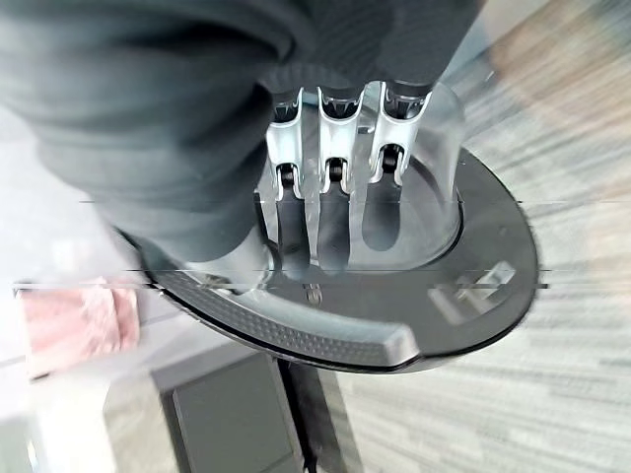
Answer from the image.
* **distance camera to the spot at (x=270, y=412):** 40 inches.
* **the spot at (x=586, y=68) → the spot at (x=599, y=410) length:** 22 inches.
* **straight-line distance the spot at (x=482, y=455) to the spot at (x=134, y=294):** 49 inches.
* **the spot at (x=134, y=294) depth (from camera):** 49 inches.
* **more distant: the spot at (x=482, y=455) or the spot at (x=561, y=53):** The spot at (x=482, y=455).
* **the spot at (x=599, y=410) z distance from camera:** 21 inches.
